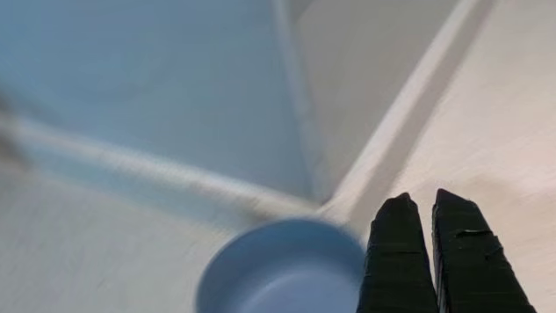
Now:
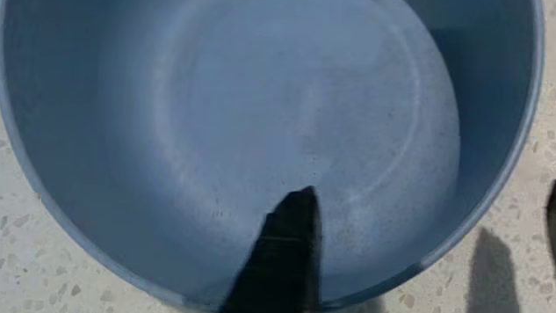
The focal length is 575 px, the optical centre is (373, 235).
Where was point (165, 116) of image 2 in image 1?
out of view
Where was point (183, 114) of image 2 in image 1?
out of view
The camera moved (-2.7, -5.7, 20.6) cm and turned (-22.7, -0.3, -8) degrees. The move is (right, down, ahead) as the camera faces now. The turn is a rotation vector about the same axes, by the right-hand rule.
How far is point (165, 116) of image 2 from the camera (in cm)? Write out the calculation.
In image 1: out of view, so can't triangulate
Depth: about 18.7 cm
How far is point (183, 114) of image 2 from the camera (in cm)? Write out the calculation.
In image 1: out of view, so can't triangulate
Depth: about 19.1 cm
